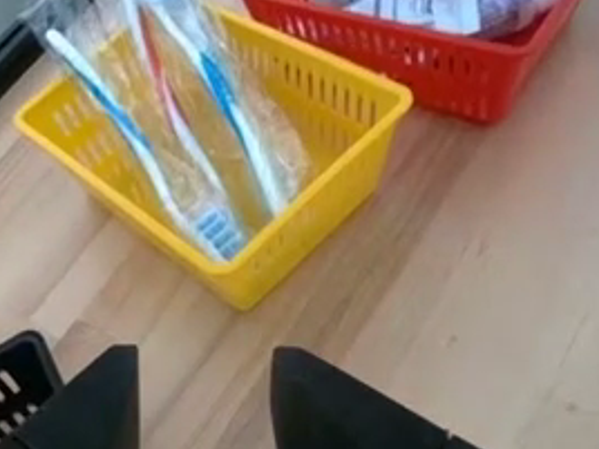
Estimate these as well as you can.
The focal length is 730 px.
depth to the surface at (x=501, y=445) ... 10.8 inches.
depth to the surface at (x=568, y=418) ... 11.0 inches.
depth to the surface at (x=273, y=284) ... 12.6 inches.
